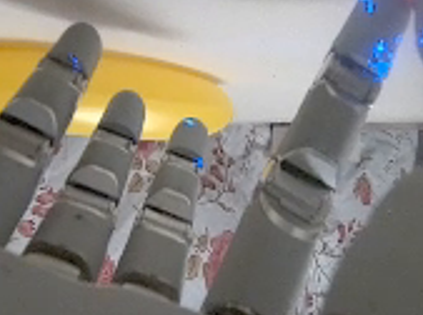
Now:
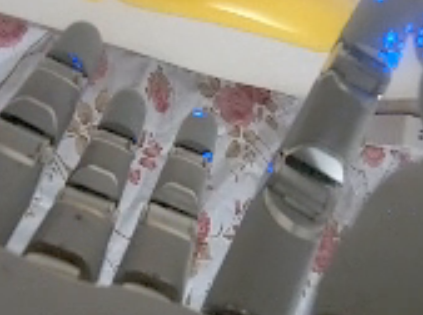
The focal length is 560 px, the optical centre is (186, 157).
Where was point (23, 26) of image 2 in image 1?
out of view
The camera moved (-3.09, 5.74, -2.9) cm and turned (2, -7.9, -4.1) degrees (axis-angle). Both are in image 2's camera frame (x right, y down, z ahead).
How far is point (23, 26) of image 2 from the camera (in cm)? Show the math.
In image 1: out of view, so can't triangulate
Depth by eye ≈ 55.2 cm
